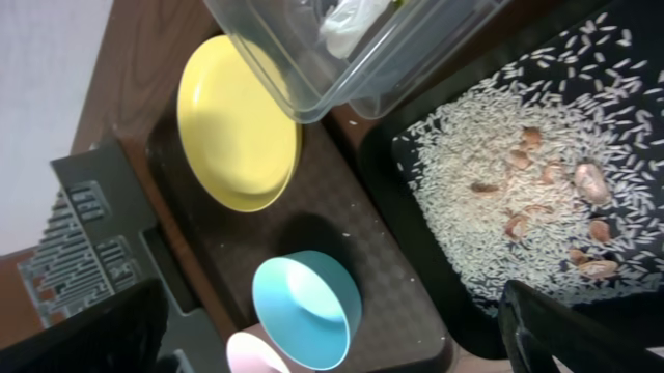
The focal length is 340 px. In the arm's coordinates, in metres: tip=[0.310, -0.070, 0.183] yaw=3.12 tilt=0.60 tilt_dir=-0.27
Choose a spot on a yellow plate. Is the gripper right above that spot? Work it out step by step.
Yellow plate: at (238, 123)
Where the gripper would land: (472, 172)
Error right in the picture ≈ -0.249 m
Error up in the picture ≈ 0.019 m
Picture right, in the arm's axes = (cos(yaw), sin(yaw)) = (cos(3.12), sin(3.12)) = (-1.000, 0.022)
Picture up, in the arm's axes = (-sin(yaw), cos(yaw)) = (-0.022, -1.000)
Move = error right × picture right + error up × picture up = -0.249 × (-1.000, 0.022) + 0.019 × (-0.022, -1.000) = (0.249, -0.024) m
New position = tip + move = (0.310, -0.070) + (0.249, -0.024) = (0.559, -0.094) m
Distance to move = √(0.249² + (-0.024)²) = 0.250 m
Lined up (within 0.02 m)? 0.250 ≥ 0.02, so no
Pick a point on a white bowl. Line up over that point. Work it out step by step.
White bowl: at (254, 356)
Where the gripper would land: (472, 172)
Error right in the picture ≈ -0.235 m
Error up in the picture ≈ -0.285 m
Picture right, in the arm's axes = (cos(yaw), sin(yaw)) = (cos(3.12), sin(3.12)) = (-1.000, 0.022)
Picture up, in the arm's axes = (-sin(yaw), cos(yaw)) = (-0.022, -1.000)
Move = error right × picture right + error up × picture up = -0.235 × (-1.000, 0.022) + (-0.285) × (-0.022, -1.000) = (0.241, 0.280) m
New position = tip + move = (0.310, -0.070) + (0.241, 0.280) = (0.551, 0.210) m
Distance to move = √(0.241² + 0.280²) = 0.369 m
Already lined up (within 0.02 m)? 0.369 ≥ 0.02, so no
